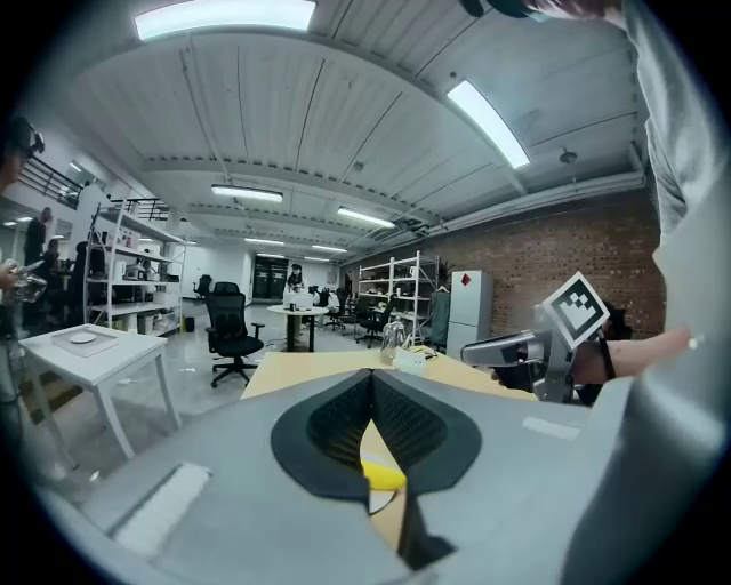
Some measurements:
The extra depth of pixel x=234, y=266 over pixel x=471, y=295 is 2.1 m.
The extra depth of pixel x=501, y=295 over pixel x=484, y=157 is 0.8 m.
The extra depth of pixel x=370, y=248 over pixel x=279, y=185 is 2.9 m.
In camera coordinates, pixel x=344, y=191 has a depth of 2.6 m.
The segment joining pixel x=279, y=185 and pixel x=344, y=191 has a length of 1.2 m.
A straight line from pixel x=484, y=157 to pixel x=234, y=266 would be 6.4 m long.
